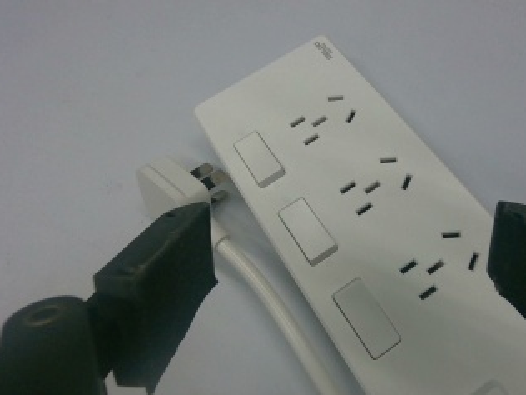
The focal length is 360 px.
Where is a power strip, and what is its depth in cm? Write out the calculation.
Location: (375, 222)
Endpoints: (328, 331), (473, 199)
Size in the image = √((473 − 328)² + (331 − 199)²) = 196 px
Physical size ≈ 8.4 cm
Depth = focal length × physical size / size in the image = 360 × 8.4 / 196 = 15.4 cm
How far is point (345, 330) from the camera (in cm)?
14.3
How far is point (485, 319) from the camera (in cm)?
14.0
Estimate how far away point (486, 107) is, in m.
0.204
